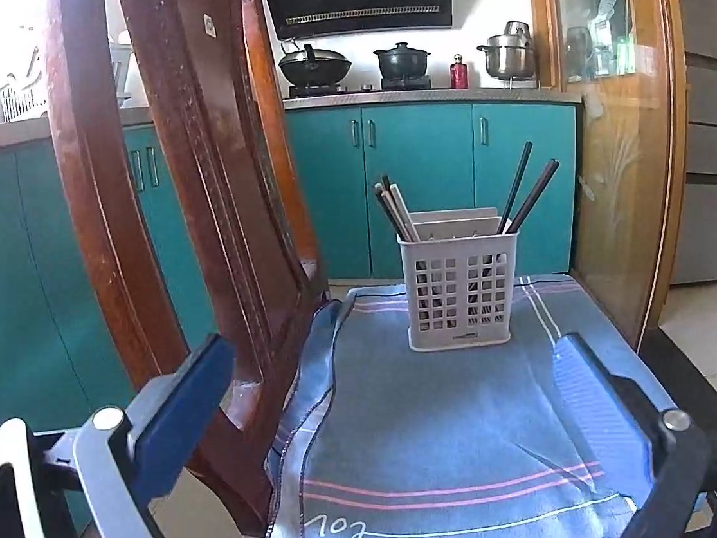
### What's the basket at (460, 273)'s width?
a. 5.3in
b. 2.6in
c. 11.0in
a. 5.3in

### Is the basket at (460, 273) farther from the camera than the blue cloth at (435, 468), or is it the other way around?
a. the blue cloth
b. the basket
b. the basket

